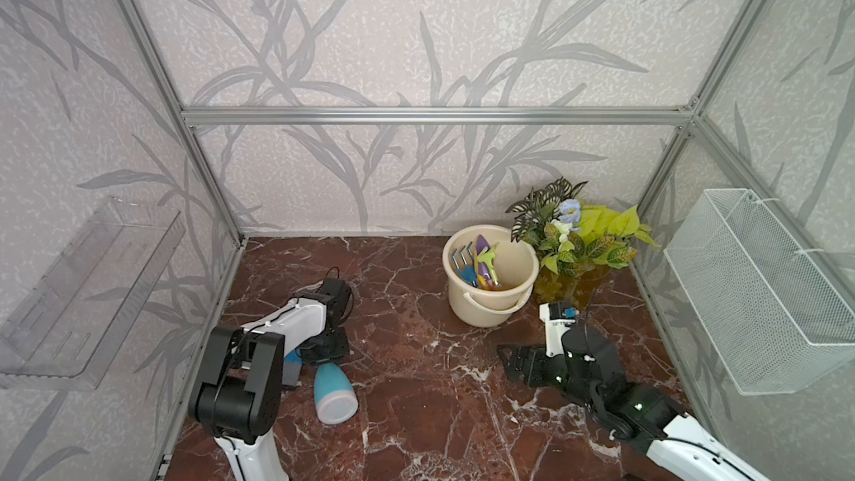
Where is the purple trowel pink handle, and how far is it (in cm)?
(481, 244), 101.4 cm
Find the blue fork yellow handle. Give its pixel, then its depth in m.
(466, 272), 1.007 m
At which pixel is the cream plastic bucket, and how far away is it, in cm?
(491, 271), 101.2 cm
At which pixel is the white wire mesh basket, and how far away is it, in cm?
(778, 328), 62.1 cm
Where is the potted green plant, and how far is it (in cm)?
(573, 239), 91.6 cm
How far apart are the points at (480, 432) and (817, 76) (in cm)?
87.9
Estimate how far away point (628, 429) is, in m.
0.53
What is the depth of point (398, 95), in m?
0.95
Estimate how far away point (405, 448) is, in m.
0.84
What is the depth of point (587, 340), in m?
0.58
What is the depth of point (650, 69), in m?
0.91
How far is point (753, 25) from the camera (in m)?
0.80
